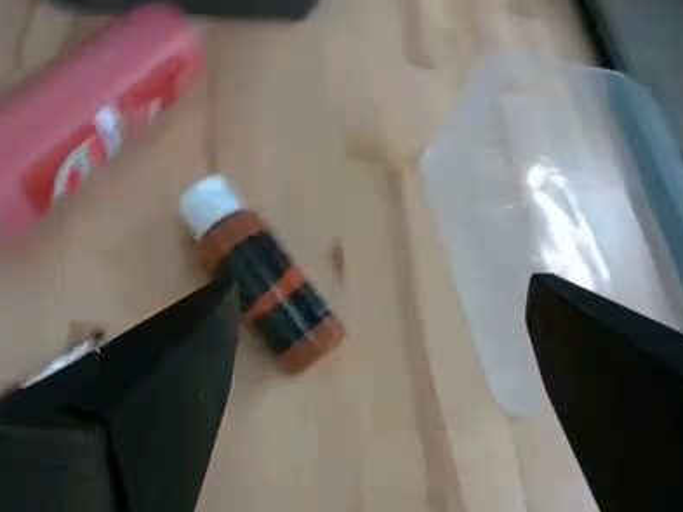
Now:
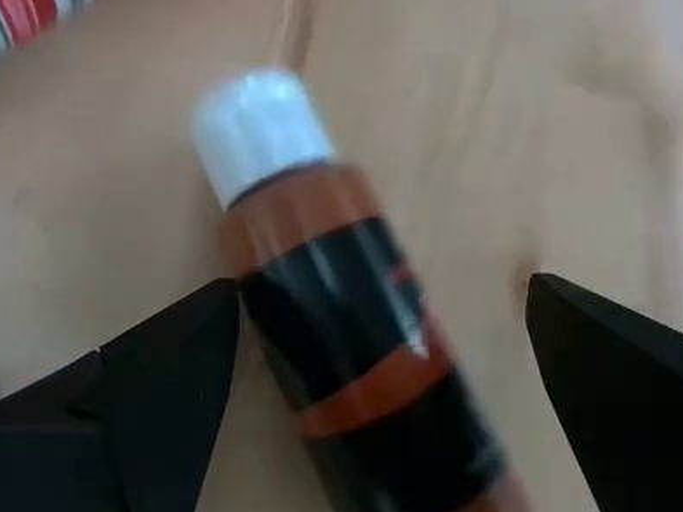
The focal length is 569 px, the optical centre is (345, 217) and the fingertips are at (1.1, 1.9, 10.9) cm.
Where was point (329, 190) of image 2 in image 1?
[243, 222]
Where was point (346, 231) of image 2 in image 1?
[255, 237]
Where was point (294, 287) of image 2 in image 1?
[236, 264]
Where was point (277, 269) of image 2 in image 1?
[229, 257]
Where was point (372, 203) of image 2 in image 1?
[268, 223]
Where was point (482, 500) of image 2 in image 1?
[320, 325]
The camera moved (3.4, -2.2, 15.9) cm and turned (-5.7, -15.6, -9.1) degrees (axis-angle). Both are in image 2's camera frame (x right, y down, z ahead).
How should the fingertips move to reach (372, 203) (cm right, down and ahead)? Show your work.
Match in image 1: (268, 223)
Lens distortion: small
Without the rotation = (268, 223) rotated by (5.7, 15.6, 9.1) degrees = (428, 166)
Shift in x = 428 − 372 = 56 px
Pixels from centre = 428 − 345 = 83 px
Depth = (focal length × move right − pixels from centre × move ahead) / shift = (569 × 3.4 − 83 × 15.9) / 56 = (1934.6 − 1319.7) / 56 = 614.9 / 56 = 11.0 cm
Right of the camera = (x − centre x) × depth / focal length = (372 − 345) × 11.0 / 569 = 0.5 cm
Down from the camera = (y − centre y) × depth / focal length = (203 − 217) × 11.0 / 569 = -0.3 cm
From the fingertips = (right, down, depth) − fingertips = (0.5, -0.3, 11.0) − (1.1, 1.9, 10.9) = (-0.6, -2.2, 0.1) cm
Would the fingertips close on that exact spot? no
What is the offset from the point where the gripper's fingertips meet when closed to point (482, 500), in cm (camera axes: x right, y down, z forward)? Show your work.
Match in image 1: (320, 325)
Lens distortion: small
Without the rotation = (320, 325) rotated by (5.7, 15.6, 9.1) degrees = (463, 276)
Shift in y = 276 − 500 = -224 px
Pixels from centre = 276 − 217 = 59 px
Depth = (focal length × move down − pixels from centre × move ahead) / shift = (569 × (-2.2) − 59 × 15.9) / (-224) = (-1251.8 − 938.1) / (-224) = -2189.9 / (-224) = 9.8 cm
Right of the camera = (x − centre x) × depth / focal length = (482 − 345) × 9.8 / 569 = 2.4 cm
Down from the camera = (y − centre y) × depth / focal length = (500 − 217) × 9.8 / 569 = 4.9 cm
From the fingertips = (right, down, depth) − fingertips = (2.4, 4.9, 9.8) − (1.1, 1.9, 10.9) = (1.3, 3.0, -1.1) cm
Would the fingertips close on that exact spot? no
